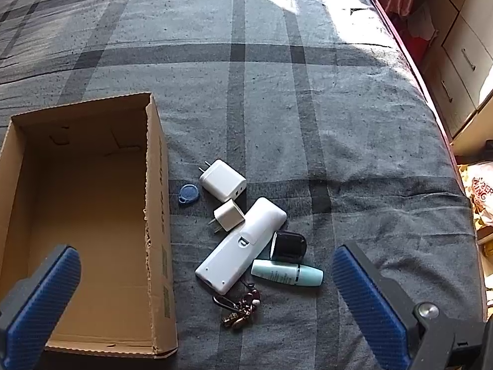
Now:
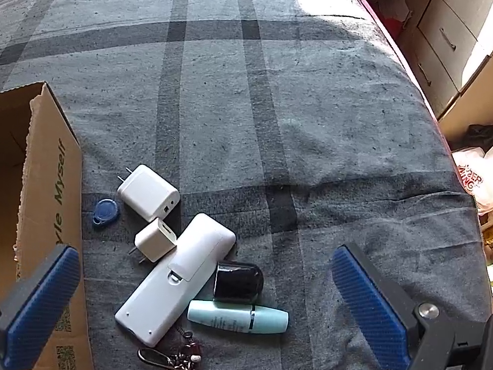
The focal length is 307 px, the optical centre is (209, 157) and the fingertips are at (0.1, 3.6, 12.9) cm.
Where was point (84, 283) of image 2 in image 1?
[171, 247]
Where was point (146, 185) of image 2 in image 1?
[222, 175]
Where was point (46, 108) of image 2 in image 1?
[153, 114]
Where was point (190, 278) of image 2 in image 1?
[254, 243]
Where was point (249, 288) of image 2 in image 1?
[296, 251]
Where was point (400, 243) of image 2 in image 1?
[405, 227]
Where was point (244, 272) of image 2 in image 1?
[294, 238]
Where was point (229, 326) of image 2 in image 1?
[281, 279]
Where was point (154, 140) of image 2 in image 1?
[225, 141]
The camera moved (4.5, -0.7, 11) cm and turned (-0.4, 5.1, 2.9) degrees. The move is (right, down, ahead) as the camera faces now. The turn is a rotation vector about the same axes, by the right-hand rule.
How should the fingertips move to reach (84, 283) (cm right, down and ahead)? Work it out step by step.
In image 1: (171, 247)
Lens distortion: too large to triangulate
Depth ≈ 26.2 cm
Right of the camera ≈ -12.1 cm
Down from the camera ≈ 12.3 cm
From the fingertips = (right, down, depth) - fingertips = (-12.1, 12.3, 26.2) - (0.1, 3.6, 12.9) = (-12.2, 8.7, 13.3) cm
Between the fingers? no
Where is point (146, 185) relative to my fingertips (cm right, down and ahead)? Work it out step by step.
In image 1: (222, 175)
Lens distortion: small
Corrected for the turn = (222, 175) rotated by (0.4, -5.1, -2.9) degrees = (196, 173)
Disparity in x = 196 - 146 = 50 px
Pixels from centre = 196 - 209 = -13 px
Depth = (focal length * move right - pixels from centre * move ahead) / disparity = (307 * 4.5 - (-13) * 11) / 50 = (1381.5 - (-143)) / 50 = 1524.5 / 50 = 30.5 cm
Right of the camera ≈ -6.4 cm
Down from the camera ≈ 2.9 cm
From the fingertips = (right, down, depth) - fingertips = (-6.4, 2.9, 30.5) - (0.1, 3.6, 12.9) = (-6.5, -0.7, 17.6) cm
Between the fingers? no
